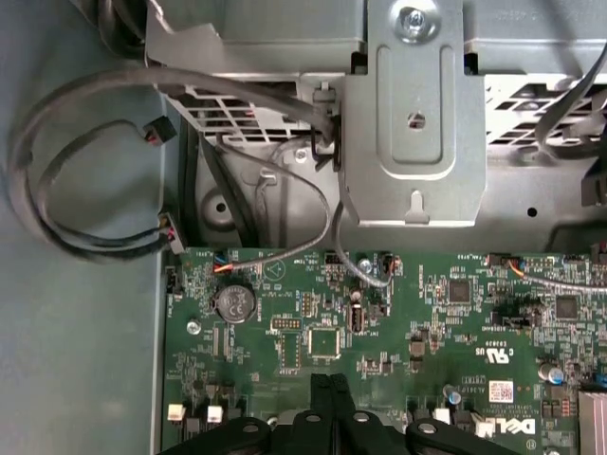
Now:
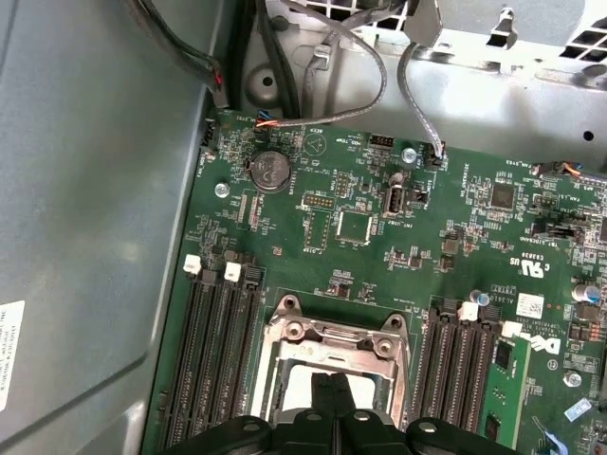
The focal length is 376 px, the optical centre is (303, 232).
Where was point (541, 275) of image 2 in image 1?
[506, 360]
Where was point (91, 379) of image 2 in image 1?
out of view
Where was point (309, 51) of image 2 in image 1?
[256, 170]
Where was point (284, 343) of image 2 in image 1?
out of view
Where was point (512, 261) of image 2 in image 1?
[477, 351]
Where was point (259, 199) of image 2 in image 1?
[230, 330]
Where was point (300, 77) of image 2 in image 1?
[251, 196]
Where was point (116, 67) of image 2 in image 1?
[65, 302]
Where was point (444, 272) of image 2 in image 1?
[415, 373]
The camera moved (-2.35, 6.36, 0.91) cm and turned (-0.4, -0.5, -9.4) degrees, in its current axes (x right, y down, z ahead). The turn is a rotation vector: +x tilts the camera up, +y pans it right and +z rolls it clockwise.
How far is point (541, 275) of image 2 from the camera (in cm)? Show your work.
Match in image 1: (506, 360)
Lens distortion: small
Corrected for the turn = (506, 360) rotated by (0.4, 0.5, 9.4) degrees = (486, 389)
Parallax in y = 389 - 275 = 114 px
Pixels from centre = 389 - 232 = 157 px
Depth = (focal length * move down - pixels from centre * move ahead) / parallax = (376 * 6.36 - 157 * 0.91) / 114 = (2391.36 - 142.87) / 114 = 2248.49 / 114 = 19.7 cm
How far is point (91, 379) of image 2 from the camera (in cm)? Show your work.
Match in image 1: out of view, so can't triangulate
Depth: about 14.0 cm
